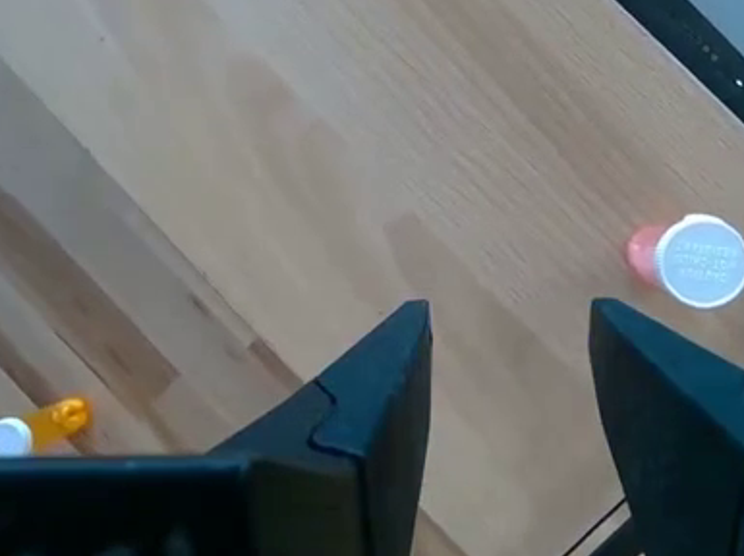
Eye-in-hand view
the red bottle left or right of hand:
Right
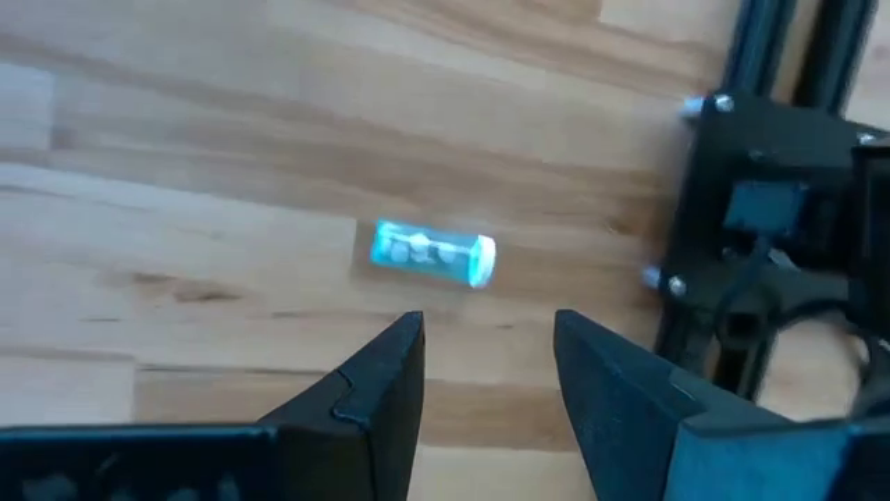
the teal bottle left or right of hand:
Left
